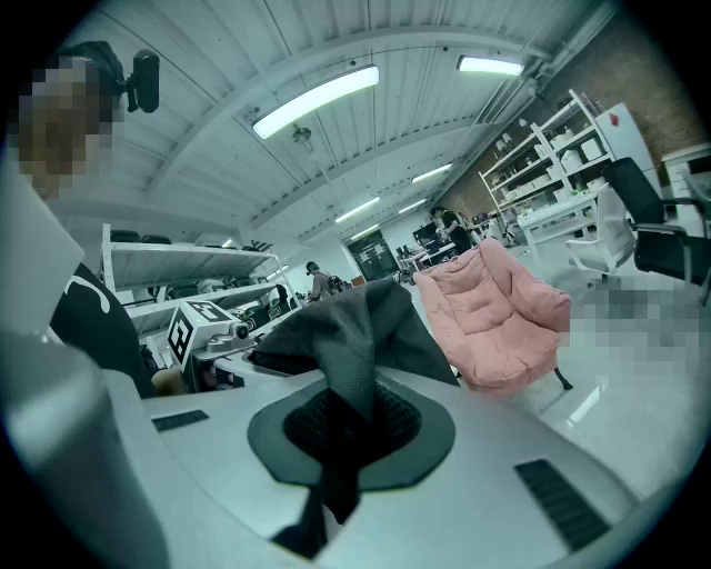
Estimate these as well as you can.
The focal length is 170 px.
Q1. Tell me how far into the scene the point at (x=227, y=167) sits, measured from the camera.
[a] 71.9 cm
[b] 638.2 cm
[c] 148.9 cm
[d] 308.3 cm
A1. c

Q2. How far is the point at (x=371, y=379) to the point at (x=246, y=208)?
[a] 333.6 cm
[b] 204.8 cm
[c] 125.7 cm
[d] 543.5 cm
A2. a

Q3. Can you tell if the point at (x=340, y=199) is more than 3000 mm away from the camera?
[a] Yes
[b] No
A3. a

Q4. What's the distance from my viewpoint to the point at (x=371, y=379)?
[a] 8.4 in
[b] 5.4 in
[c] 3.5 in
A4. c

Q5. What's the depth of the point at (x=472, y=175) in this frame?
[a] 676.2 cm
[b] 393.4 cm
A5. b

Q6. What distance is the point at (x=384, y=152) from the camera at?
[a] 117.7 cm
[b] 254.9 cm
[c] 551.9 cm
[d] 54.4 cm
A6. b

